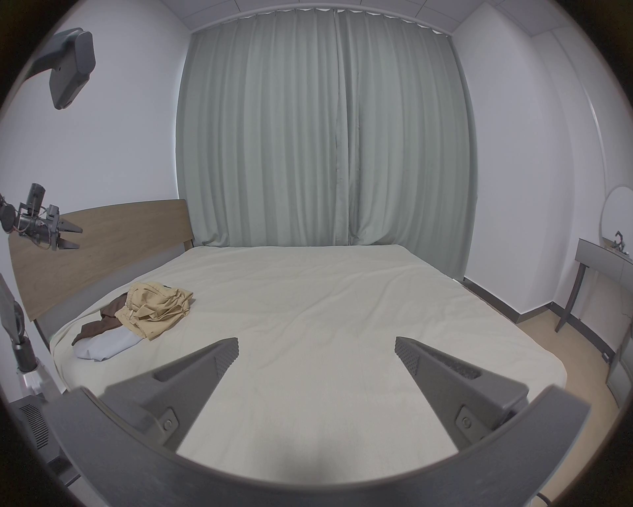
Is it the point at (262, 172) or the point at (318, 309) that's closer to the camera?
the point at (318, 309)
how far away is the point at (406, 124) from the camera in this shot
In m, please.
approximately 1.12 metres
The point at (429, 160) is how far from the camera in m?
approximately 1.20 metres
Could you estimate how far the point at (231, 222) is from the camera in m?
approximately 1.45 metres
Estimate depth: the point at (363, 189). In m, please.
approximately 1.33 metres
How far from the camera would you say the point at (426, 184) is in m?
approximately 1.27 metres
